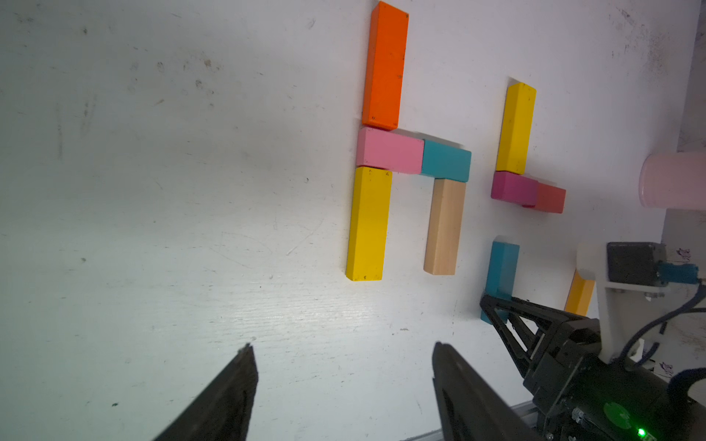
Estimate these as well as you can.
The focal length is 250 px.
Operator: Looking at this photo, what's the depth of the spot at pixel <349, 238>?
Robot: ~21.4 cm.
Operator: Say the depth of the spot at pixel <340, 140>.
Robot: ~20.3 cm.
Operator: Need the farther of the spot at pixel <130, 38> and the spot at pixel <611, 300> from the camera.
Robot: The spot at pixel <611, 300>.
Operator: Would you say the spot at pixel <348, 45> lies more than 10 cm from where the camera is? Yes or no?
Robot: Yes.
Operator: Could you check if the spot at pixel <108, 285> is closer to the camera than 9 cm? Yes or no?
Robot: No.
